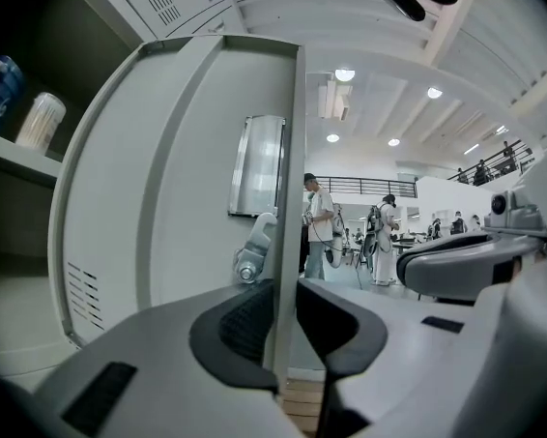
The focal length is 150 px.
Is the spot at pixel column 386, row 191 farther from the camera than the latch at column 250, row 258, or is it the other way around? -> the spot at pixel column 386, row 191
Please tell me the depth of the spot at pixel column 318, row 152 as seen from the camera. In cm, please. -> around 544.7 cm
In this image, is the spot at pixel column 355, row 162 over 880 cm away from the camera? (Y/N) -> N
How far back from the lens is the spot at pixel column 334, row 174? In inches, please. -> around 218.4 in
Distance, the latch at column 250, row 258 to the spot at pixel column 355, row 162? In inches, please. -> around 256.5 in
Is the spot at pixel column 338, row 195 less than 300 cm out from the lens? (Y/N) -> N
